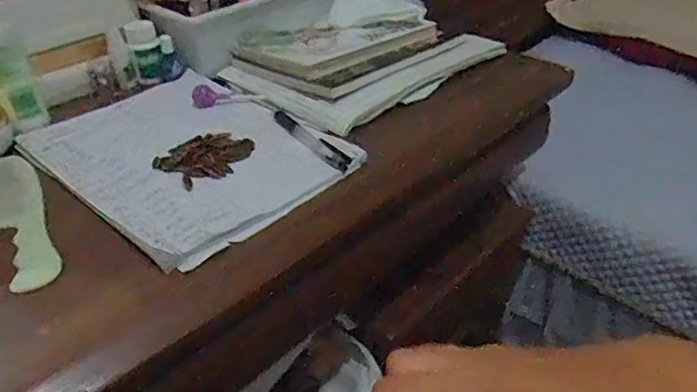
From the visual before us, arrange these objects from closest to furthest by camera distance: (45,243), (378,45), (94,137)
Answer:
(45,243), (94,137), (378,45)

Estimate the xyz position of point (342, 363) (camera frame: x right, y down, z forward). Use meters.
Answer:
(-0.007, 0.198, 0.686)

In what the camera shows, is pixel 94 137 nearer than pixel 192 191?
No

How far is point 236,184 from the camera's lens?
1.677 ft

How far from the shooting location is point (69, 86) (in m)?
0.67

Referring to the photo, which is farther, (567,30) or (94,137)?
(567,30)

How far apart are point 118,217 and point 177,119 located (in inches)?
7.40

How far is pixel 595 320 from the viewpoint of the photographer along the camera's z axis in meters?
0.84

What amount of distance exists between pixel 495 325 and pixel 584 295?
147 mm

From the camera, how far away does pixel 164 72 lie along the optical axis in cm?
69.8

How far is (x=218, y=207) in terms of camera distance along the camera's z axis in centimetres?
48.0

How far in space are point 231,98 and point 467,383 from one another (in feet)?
1.59

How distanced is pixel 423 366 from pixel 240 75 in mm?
506

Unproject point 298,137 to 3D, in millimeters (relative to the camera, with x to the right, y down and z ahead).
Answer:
(-49, -58, 573)

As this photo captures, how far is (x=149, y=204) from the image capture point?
0.49 meters

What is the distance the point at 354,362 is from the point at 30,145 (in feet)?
1.36

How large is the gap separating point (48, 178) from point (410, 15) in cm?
44.0

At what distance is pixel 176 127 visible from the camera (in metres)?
0.61

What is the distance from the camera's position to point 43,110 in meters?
0.62

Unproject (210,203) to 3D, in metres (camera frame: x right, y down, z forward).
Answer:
(-0.115, 0.006, 0.487)

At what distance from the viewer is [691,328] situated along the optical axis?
0.75m

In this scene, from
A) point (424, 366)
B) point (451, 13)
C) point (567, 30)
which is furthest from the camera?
point (567, 30)

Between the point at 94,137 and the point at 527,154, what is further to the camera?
the point at 527,154
